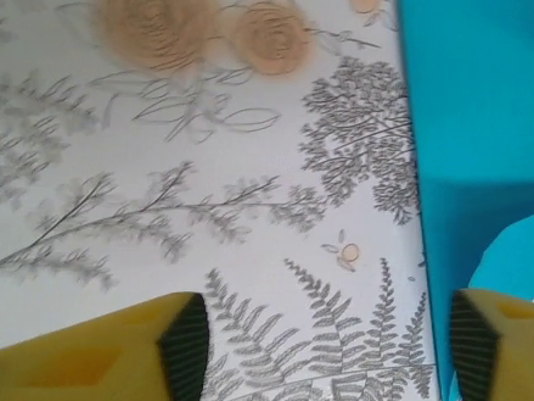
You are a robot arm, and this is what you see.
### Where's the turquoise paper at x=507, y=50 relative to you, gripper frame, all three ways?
Right by 0.079m, up by 0.017m, forward by 0.130m.

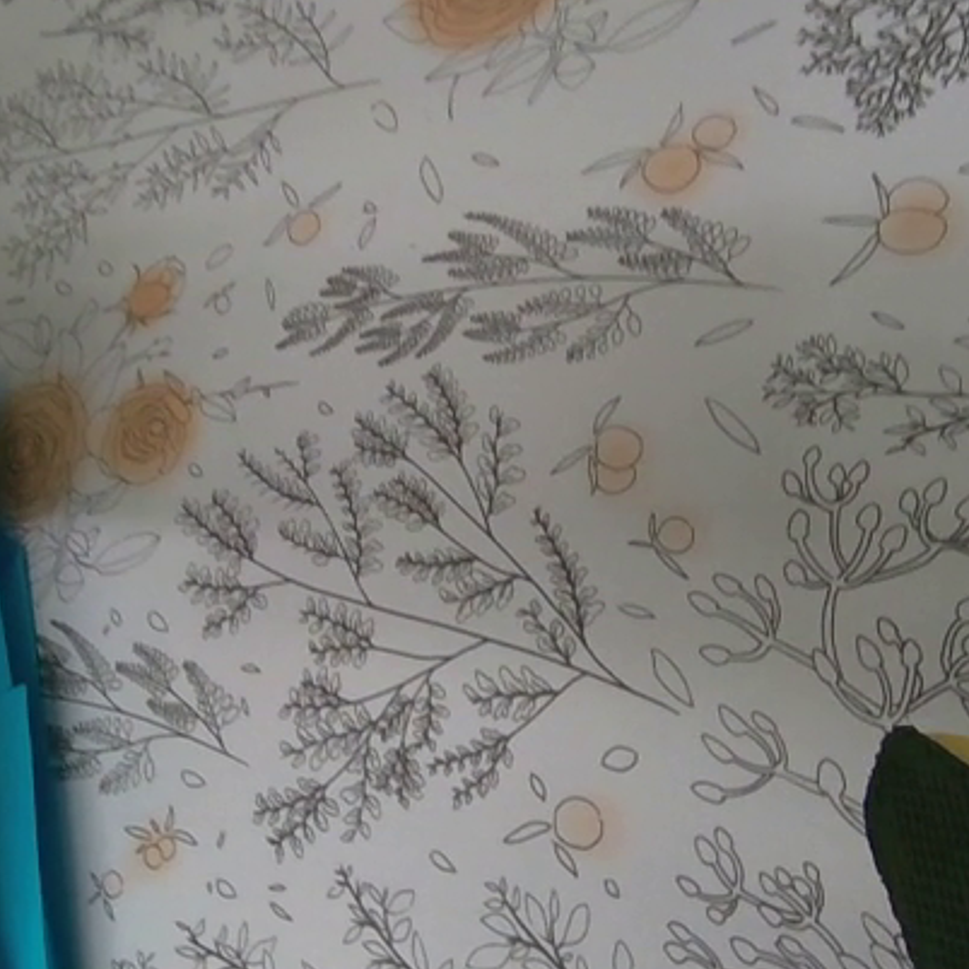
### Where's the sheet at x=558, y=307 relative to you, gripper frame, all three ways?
Right by 0.031m, up by 0.011m, forward by 0.120m.

